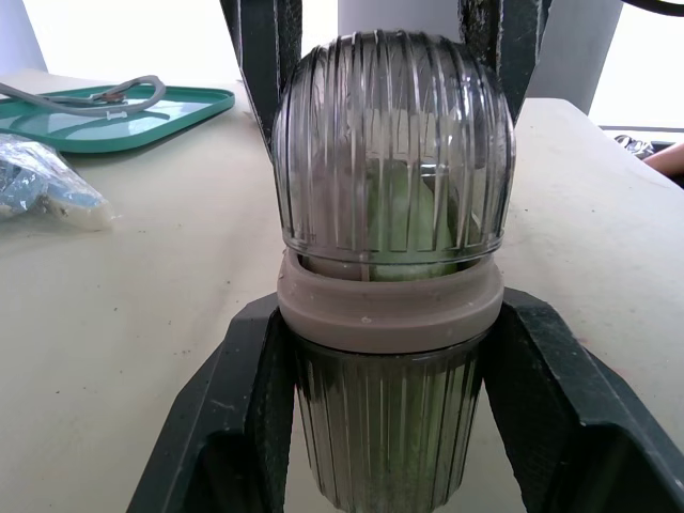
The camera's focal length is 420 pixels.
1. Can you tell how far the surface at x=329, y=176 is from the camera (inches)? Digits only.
2.6
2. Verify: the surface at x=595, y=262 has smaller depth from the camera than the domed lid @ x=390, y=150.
No.
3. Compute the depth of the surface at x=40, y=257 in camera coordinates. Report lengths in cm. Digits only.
23.3
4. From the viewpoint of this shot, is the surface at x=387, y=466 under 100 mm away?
Yes.
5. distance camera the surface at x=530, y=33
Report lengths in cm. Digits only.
7.7
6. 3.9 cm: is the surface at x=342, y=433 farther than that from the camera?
Yes.
